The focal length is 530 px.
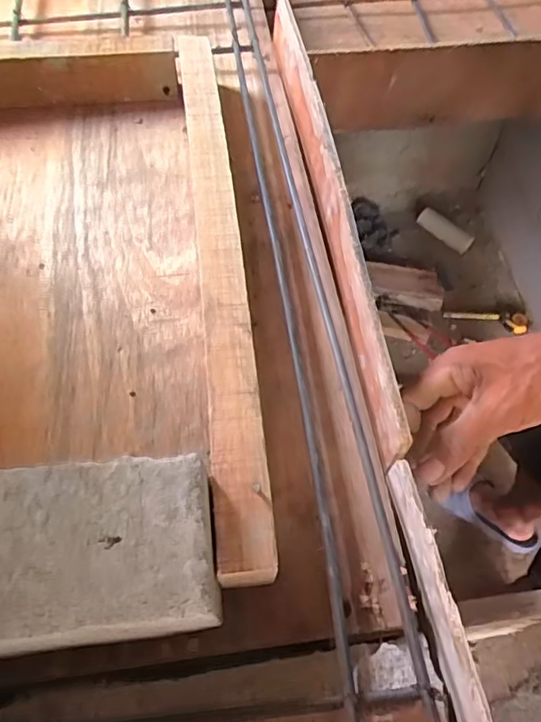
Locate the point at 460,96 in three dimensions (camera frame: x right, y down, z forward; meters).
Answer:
(0.271, -0.378, 0.759)

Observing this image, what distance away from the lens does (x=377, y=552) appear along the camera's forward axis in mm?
335

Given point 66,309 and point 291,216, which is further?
point 291,216

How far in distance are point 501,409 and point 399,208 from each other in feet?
5.418

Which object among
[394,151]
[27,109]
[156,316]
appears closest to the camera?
[156,316]

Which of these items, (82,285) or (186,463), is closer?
(186,463)

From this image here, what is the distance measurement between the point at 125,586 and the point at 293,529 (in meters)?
0.125

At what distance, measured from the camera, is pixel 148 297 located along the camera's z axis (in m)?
0.452

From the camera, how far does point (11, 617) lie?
0.250 metres

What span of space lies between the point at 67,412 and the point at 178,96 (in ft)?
1.327

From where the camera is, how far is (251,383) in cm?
34.7

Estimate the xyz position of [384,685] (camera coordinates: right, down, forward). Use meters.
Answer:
(0.062, 0.177, 0.290)

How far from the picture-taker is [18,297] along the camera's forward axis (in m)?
0.462

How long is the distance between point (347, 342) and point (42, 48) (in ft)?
1.502

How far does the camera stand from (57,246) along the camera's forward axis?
19.09 inches

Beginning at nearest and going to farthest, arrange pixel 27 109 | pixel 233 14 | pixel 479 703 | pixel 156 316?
pixel 479 703
pixel 156 316
pixel 27 109
pixel 233 14

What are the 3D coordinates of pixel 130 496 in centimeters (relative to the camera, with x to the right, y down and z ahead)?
(-7.3, 7.1, 27.8)

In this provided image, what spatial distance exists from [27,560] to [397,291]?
55.79 inches

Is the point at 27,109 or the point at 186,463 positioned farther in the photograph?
the point at 27,109

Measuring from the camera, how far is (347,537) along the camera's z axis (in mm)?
342

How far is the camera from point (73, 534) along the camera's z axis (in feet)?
0.881

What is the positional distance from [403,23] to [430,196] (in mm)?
873

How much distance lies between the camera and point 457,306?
1.666m
